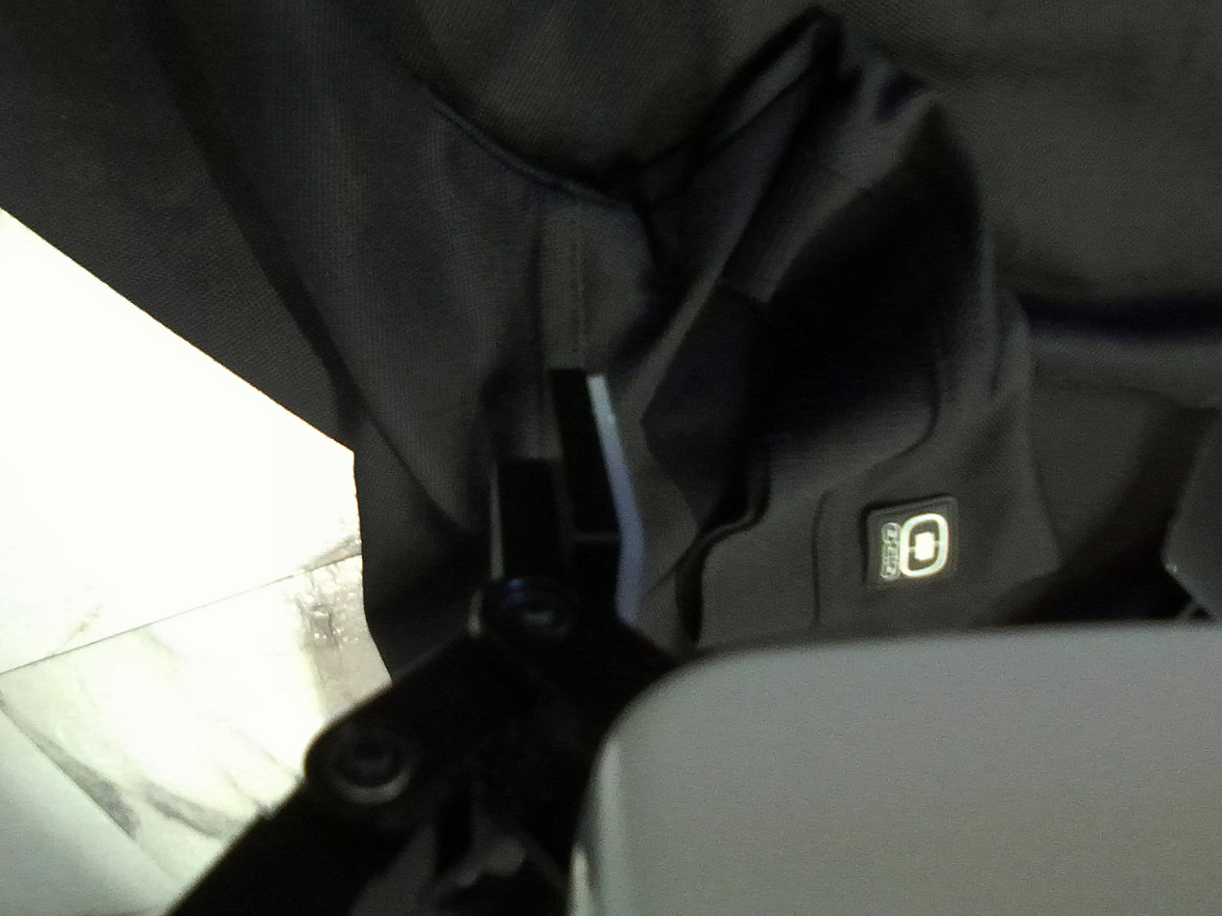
the small logo at (912, 541) span across	0.02 m
